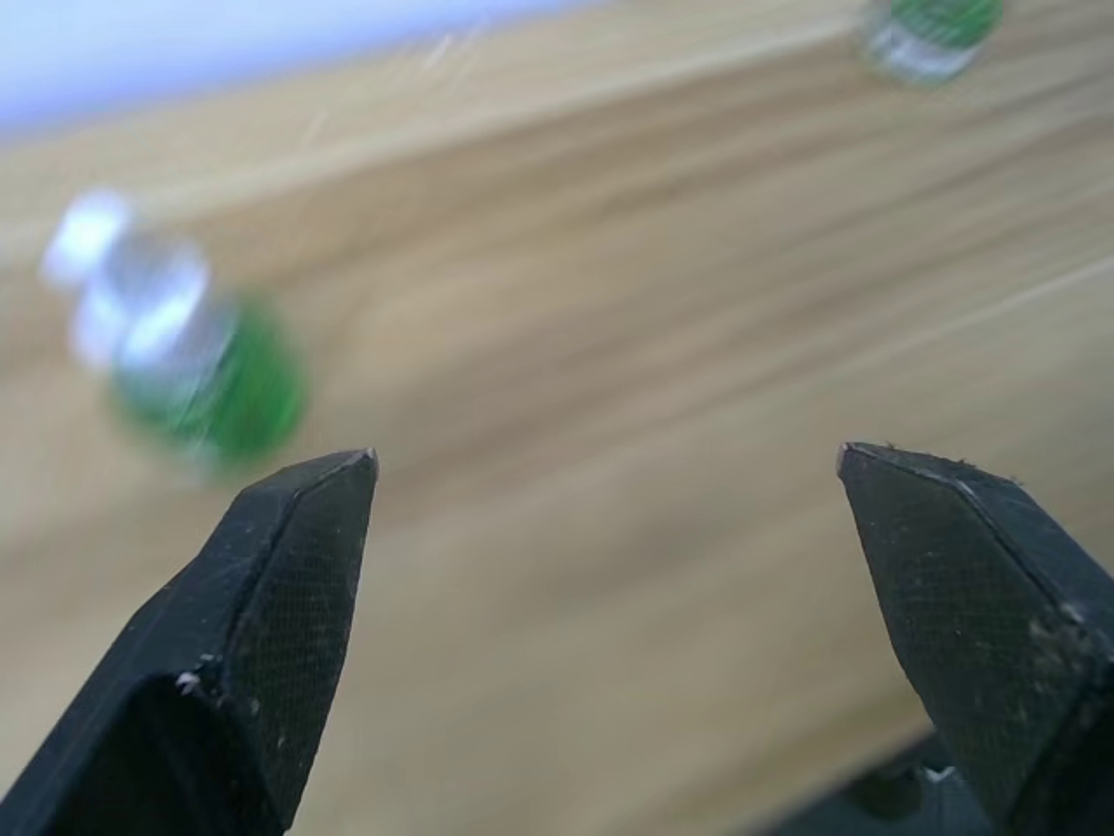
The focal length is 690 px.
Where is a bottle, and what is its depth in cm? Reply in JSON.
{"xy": [199, 364], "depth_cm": 15.4}
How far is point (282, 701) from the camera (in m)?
0.067
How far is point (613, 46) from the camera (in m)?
0.280
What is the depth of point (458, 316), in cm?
21.9
